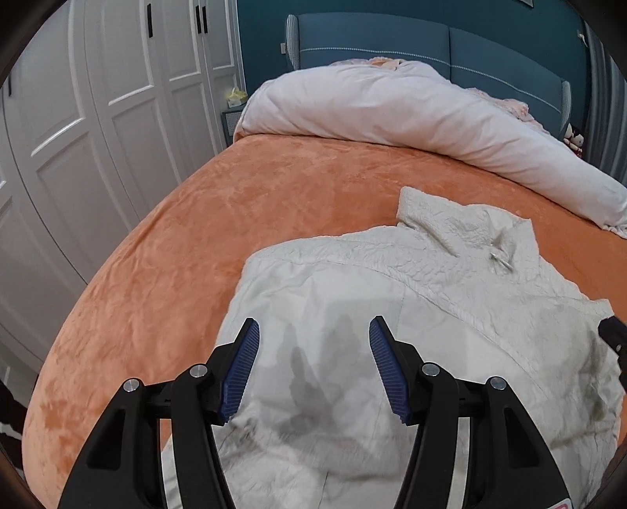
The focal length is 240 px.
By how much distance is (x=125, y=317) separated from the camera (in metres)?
0.236

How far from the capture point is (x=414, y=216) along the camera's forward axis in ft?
0.932

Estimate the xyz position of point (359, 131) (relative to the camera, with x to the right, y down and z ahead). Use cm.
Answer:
(11.9, -35.5, 57.9)

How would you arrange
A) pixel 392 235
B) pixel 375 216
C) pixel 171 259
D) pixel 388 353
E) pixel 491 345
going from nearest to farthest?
pixel 388 353 → pixel 491 345 → pixel 392 235 → pixel 171 259 → pixel 375 216

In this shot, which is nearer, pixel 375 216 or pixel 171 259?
pixel 171 259

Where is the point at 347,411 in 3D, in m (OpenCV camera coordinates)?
(0.022, 0.101, 0.142)

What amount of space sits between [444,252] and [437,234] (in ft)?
0.076

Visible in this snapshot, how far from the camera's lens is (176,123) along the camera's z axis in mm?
961

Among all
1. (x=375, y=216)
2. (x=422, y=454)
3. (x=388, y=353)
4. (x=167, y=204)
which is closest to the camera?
(x=422, y=454)

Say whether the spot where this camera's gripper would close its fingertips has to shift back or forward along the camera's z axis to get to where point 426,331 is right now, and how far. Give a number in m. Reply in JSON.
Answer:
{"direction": "forward", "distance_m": 0.027}

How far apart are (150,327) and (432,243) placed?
13.63 inches

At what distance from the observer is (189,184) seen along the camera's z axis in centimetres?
46.5

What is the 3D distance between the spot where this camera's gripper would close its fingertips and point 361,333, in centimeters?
5.3

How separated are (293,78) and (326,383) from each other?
0.765 m

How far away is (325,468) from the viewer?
12.8 cm

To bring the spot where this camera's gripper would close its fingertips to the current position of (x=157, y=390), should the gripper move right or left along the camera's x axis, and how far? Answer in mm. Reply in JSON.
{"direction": "left", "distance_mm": 58}

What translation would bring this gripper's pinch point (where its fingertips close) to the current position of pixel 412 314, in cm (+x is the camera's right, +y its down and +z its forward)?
(7.2, 0.3, 3.8)

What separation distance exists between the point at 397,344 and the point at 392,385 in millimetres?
18

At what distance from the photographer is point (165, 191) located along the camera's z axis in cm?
103.6

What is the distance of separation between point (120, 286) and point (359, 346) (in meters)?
0.333

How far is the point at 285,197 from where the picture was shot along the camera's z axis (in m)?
0.408

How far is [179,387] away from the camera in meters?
0.063

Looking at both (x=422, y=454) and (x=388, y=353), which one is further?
(x=388, y=353)

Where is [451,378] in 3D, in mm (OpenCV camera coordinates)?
(47, 39, 67)

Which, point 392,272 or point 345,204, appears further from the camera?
point 345,204

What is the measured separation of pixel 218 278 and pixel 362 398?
0.219 m

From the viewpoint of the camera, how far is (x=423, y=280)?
0.182 meters
